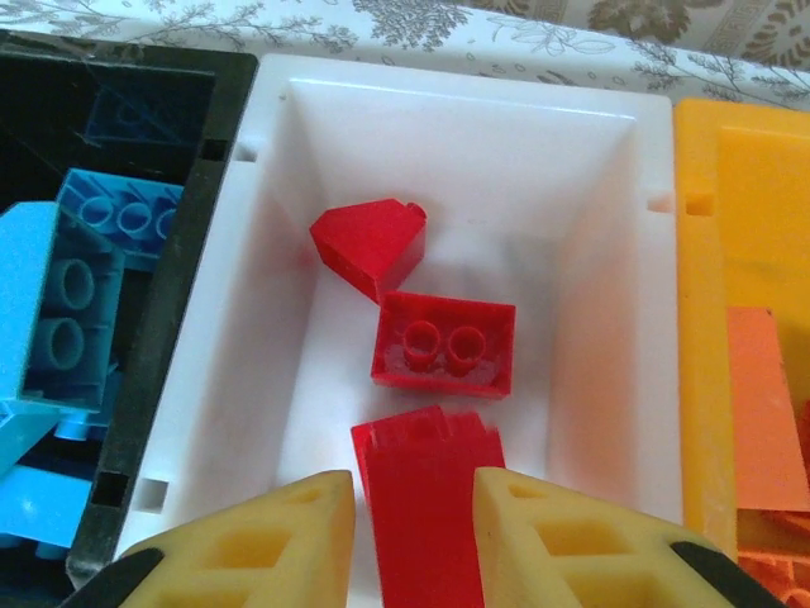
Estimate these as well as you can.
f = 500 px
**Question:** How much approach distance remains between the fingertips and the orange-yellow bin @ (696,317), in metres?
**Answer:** Around 0.037 metres.

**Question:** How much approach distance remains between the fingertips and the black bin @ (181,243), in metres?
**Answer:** Around 0.055 metres.

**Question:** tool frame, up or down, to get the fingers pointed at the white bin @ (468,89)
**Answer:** Up.

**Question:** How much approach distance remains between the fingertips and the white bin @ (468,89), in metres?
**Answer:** Around 0.088 metres.

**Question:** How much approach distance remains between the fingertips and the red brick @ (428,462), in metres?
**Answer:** Around 0.027 metres.

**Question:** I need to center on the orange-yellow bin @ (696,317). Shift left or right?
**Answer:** Right.

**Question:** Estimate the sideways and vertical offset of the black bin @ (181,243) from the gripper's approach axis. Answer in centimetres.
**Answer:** 6.1 centimetres left, 3.1 centimetres up.

